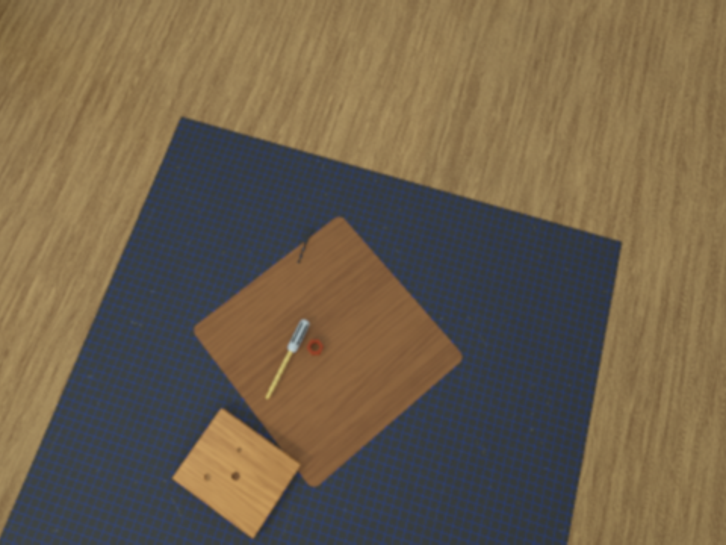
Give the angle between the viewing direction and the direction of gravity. 15 degrees.
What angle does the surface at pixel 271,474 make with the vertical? 90 degrees.
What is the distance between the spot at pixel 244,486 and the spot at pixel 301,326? 21 centimeters.
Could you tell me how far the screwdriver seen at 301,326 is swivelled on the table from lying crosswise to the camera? 65 degrees.
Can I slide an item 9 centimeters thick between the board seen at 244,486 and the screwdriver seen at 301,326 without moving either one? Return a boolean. False
